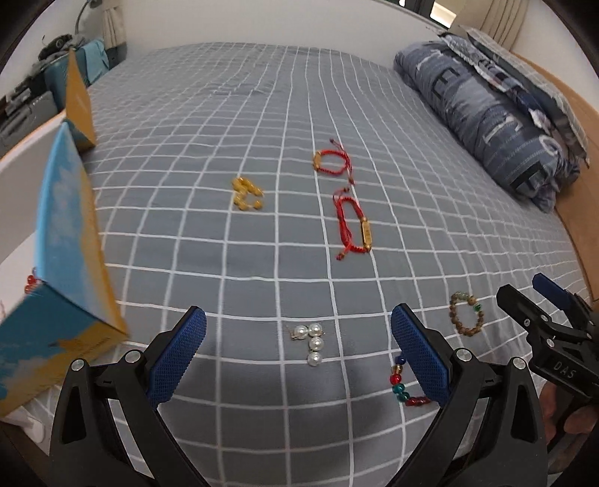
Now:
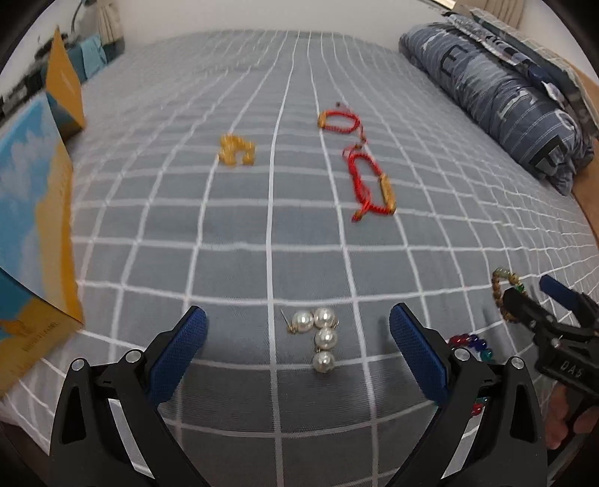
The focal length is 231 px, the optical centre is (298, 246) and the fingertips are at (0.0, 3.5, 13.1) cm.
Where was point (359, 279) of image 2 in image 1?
[340, 302]
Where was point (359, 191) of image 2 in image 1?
[344, 233]
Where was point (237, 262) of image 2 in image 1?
[254, 289]
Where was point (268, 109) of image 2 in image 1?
[271, 146]
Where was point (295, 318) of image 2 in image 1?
[296, 330]
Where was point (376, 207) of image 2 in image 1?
[356, 247]
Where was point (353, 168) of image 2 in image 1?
[341, 212]
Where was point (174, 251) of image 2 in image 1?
[205, 279]
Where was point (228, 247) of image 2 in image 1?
[247, 278]
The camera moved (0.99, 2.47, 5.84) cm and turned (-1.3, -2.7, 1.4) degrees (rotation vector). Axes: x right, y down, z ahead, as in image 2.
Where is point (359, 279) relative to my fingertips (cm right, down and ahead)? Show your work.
Match in image 1: (340, 302)
Lens distortion: too large to triangulate
Estimated depth: about 14.1 cm
Right of the camera: about 3.9 cm
Down from the camera: about 2.1 cm
From the fingertips = (right, down, depth) - fingertips = (3.9, 2.1, 14.1) - (0.0, 3.5, 13.1) = (3.9, -1.4, 1.0) cm
If I closed now, would that point be between the fingertips? maybe
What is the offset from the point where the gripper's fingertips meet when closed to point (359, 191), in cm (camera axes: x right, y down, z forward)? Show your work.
Match in image 1: (344, 233)
Lens distortion: too large to triangulate
Estimated depth: about 17.7 cm
Right of the camera: about 5.0 cm
Down from the camera: about -4.4 cm
From the fingertips = (right, down, depth) - fingertips = (5.0, -4.4, 17.7) - (0.0, 3.5, 13.1) = (5.0, -7.9, 4.6) cm
If I closed now, would that point be between the fingertips? no
